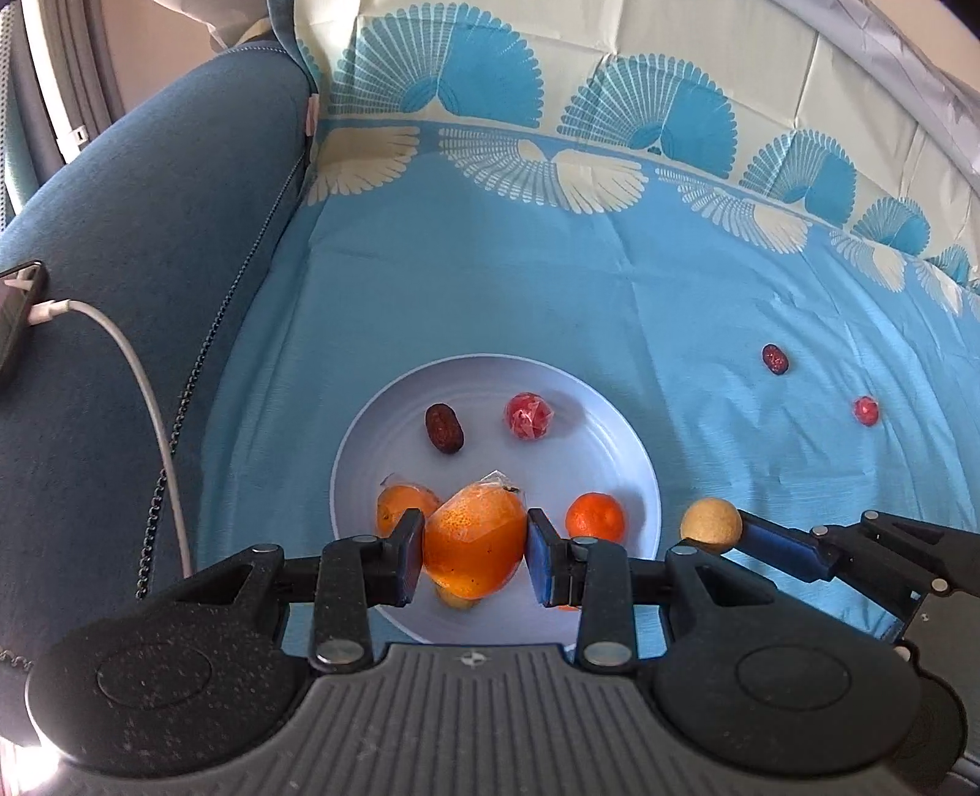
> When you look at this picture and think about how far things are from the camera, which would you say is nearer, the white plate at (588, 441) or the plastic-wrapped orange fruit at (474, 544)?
The plastic-wrapped orange fruit.
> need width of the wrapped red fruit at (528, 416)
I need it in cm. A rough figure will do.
3 cm.
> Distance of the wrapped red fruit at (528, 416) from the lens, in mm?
289 mm.
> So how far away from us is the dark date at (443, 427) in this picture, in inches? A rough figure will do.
11 in.
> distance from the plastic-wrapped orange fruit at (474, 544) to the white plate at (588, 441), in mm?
192 mm.
